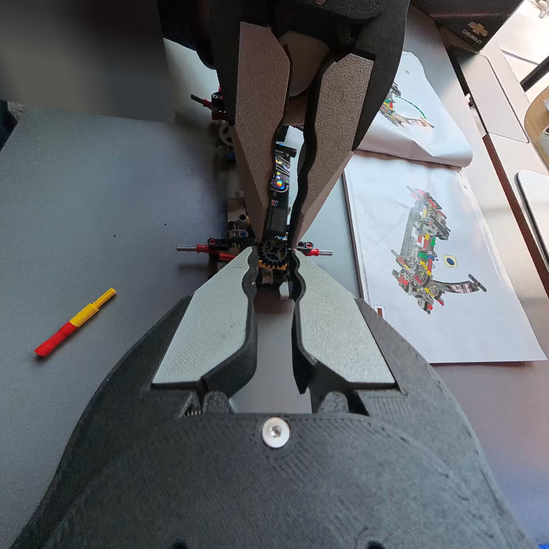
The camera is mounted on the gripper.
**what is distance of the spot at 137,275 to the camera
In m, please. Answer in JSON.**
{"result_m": 0.183}

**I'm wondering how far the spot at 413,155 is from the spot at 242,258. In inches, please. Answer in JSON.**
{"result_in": 11.9}

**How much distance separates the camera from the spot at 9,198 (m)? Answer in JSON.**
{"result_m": 0.182}

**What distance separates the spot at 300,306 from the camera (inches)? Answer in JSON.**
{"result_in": 3.6}

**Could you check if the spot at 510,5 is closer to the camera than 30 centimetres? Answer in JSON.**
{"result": false}

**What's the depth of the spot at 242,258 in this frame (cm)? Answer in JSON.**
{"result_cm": 12.2}

